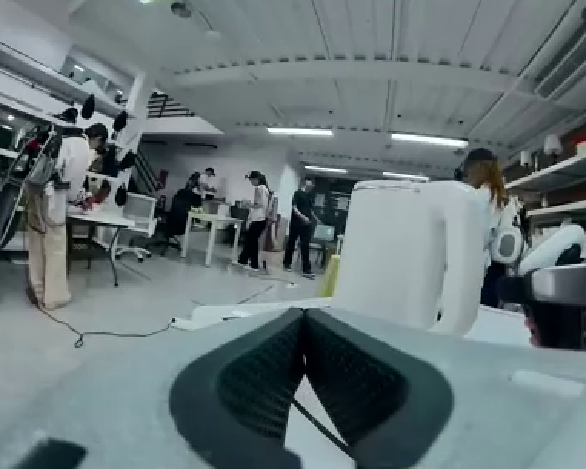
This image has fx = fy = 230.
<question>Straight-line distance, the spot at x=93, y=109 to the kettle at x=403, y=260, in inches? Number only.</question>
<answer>118.2</answer>
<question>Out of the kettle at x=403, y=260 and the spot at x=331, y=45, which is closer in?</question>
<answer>kettle at x=403, y=260</answer>
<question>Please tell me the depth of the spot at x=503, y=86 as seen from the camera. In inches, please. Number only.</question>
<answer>66.3</answer>
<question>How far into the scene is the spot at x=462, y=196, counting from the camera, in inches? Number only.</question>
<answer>7.4</answer>
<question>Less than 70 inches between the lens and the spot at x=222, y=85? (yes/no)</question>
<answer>No.</answer>
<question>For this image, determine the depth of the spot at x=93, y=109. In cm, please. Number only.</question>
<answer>179.4</answer>
